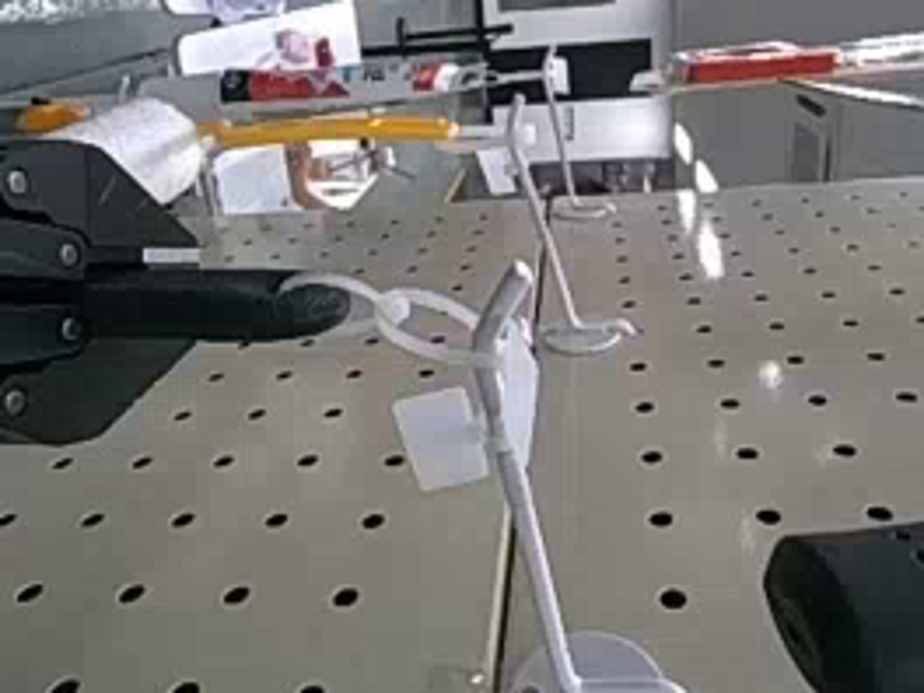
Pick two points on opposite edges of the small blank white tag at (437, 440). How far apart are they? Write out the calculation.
Physical span ≈ 1.4 cm
Edge pixels: (407, 451), (480, 426)
Apparent span = √((480 - 407)² + (451 - 426)²) = 77 px
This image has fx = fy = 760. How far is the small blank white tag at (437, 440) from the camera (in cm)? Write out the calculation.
Depth = focal length × physical span / apparent span = 760 × 1.4 / 77 = 13.8 cm
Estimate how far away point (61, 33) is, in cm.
202.9
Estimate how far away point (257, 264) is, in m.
0.437
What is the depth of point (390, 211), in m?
0.512
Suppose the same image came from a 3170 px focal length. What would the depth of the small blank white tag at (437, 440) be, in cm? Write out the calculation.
Depth = focal length × physical span / apparent span = 3170 × 1.4 / 77 = 57.6 cm
